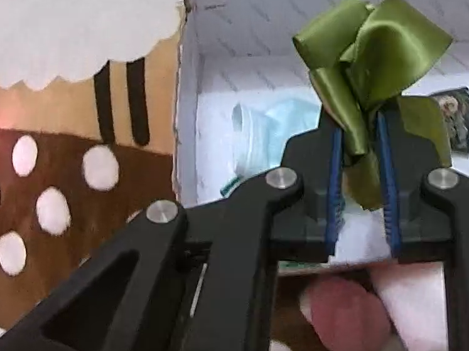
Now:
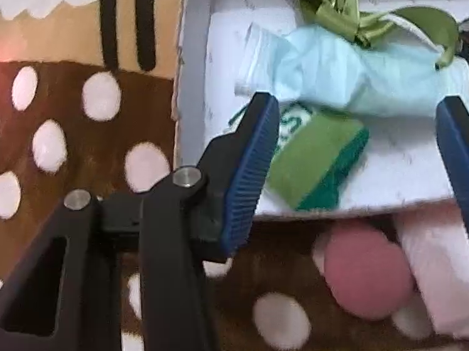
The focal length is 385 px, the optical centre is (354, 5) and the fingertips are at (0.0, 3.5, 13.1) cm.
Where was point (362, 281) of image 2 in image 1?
[345, 326]
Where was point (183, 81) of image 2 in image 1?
[180, 158]
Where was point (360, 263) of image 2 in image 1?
[342, 312]
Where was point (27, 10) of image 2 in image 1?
[23, 81]
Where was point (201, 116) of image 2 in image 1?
[194, 187]
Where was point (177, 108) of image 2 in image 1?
[177, 181]
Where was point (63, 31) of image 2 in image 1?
[60, 104]
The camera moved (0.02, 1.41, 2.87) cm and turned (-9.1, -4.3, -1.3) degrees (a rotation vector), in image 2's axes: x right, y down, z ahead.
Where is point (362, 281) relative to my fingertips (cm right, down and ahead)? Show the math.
In image 1: (345, 326)
Lens distortion: too large to triangulate
Depth by eye ≈ 13.3 cm
Right of the camera ≈ 0.4 cm
Down from the camera ≈ 11.8 cm
From the fingertips = (right, down, depth) − fingertips = (0.4, 11.8, 13.3) − (0.0, 3.5, 13.1) = (0.4, 8.3, 0.2) cm
Between the fingers? no
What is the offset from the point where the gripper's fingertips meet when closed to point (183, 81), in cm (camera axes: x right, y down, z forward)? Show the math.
In image 1: (180, 158)
Lens distortion: too large to triangulate
Depth by eye ≈ 16.0 cm
Right of the camera ≈ -7.8 cm
Down from the camera ≈ 3.5 cm
From the fingertips = (right, down, depth) − fingertips = (-7.8, 3.5, 16.0) − (0.0, 3.5, 13.1) = (-7.8, 0.0, 2.9) cm
Between the fingers? no
